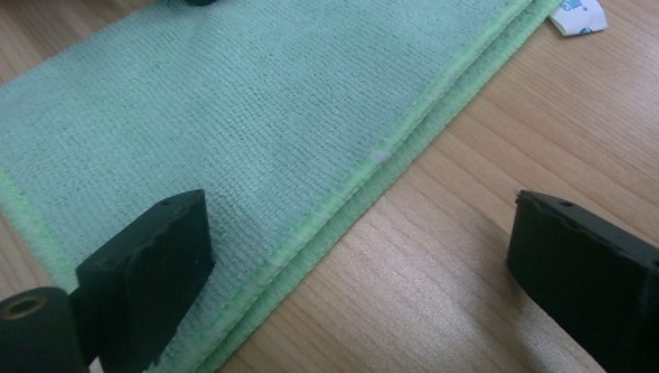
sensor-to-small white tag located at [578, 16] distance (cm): 13.6
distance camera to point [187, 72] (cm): 11.5
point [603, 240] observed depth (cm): 6.1
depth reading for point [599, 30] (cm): 13.8
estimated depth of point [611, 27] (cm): 13.9
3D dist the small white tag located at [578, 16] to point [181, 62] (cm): 15.6
